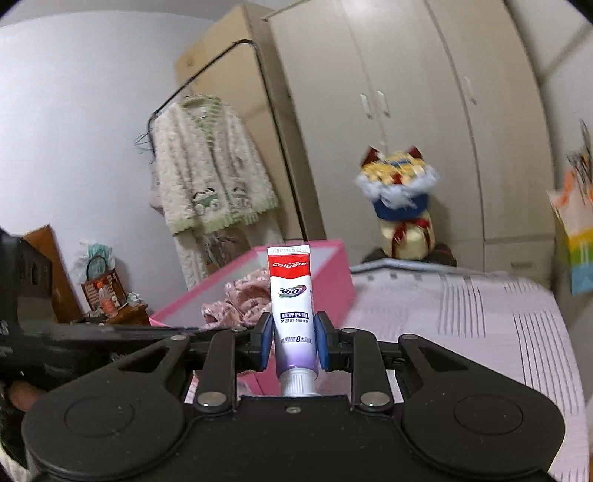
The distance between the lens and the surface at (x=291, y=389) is 0.107 meters.
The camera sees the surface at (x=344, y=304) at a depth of 0.464 meters.
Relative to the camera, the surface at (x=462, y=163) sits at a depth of 0.864 meters.
